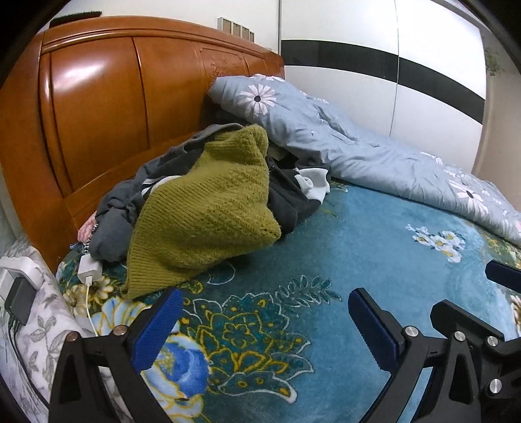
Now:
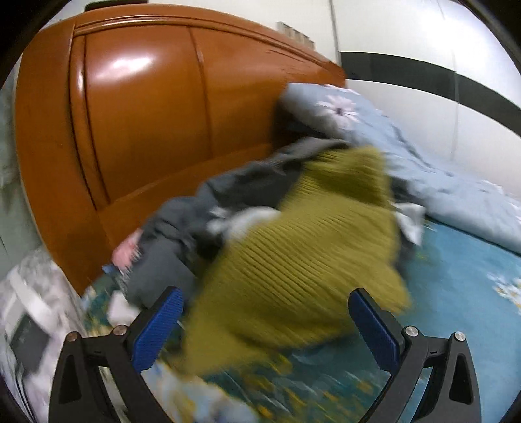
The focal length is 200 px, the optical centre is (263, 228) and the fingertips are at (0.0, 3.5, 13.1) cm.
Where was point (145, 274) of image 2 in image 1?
[101, 234]
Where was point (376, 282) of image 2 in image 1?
[247, 213]
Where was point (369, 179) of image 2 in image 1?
[245, 148]
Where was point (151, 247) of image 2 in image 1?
[105, 216]
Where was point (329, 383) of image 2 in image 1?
[231, 298]
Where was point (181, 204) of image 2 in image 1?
[126, 184]
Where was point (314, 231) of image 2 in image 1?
[201, 184]
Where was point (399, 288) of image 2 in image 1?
[269, 219]
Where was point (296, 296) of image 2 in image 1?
[189, 224]
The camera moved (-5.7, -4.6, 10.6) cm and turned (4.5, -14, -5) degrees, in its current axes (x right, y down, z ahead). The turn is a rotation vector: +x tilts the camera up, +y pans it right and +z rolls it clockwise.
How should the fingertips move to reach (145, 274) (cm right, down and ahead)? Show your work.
Match in image 1: (101, 234)
Lens distortion: too large to triangulate
Depth by eye ~ 20.2 cm
Right of the camera ~ -13.9 cm
Down from the camera ~ 5.5 cm
Offset = (right, down, depth) - fingertips = (-13.9, 5.5, 20.2) - (0.0, 3.5, 13.1) = (-13.9, 2.0, 7.1) cm
Between the fingers? no
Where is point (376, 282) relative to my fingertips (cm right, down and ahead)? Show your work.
Match in image 1: (247, 213)
Lens distortion: too large to triangulate
Depth by eye ~ 14.8 cm
Right of the camera ~ 9.8 cm
Down from the camera ~ 4.6 cm
Offset = (right, down, depth) - fingertips = (9.8, 4.6, 14.8) - (0.0, 3.5, 13.1) = (9.8, 1.1, 1.7) cm
Between the fingers? no
